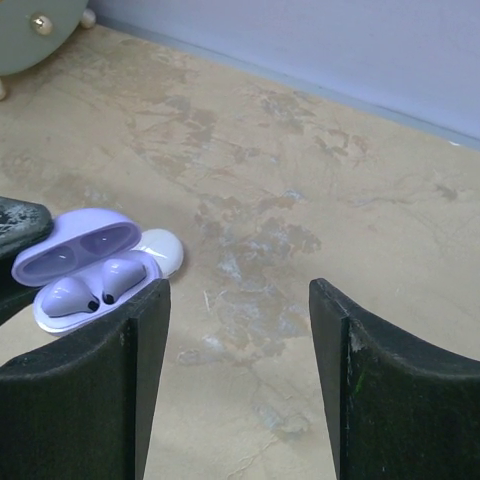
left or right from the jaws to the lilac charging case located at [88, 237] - Left
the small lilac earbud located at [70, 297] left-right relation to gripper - Left
